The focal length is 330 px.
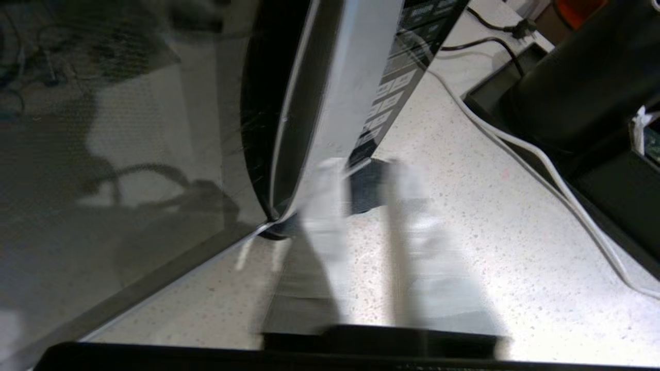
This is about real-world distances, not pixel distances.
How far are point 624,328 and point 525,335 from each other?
0.436 feet

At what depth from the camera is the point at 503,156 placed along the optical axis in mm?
416

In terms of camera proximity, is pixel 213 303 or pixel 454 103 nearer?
pixel 213 303

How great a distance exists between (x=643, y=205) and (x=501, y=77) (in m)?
0.231

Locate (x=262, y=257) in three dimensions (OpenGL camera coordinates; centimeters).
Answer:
(-5.9, -6.1, -28.4)

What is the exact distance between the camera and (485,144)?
1.371ft

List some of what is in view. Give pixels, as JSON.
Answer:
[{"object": "door handle", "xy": [330, 102]}]

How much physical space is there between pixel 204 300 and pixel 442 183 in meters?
0.266

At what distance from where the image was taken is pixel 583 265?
1.218 feet

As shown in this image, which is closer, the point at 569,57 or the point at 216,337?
the point at 216,337

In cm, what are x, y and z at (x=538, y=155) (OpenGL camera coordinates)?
(24.7, 3.6, -39.1)

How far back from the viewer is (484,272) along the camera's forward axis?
1.086 feet

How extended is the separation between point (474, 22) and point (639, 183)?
348 millimetres

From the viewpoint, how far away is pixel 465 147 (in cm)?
40.8

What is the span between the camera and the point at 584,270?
1.208 ft

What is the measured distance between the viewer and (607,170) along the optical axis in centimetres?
36.8

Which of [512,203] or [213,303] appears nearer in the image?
[213,303]

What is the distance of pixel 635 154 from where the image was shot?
0.342 m
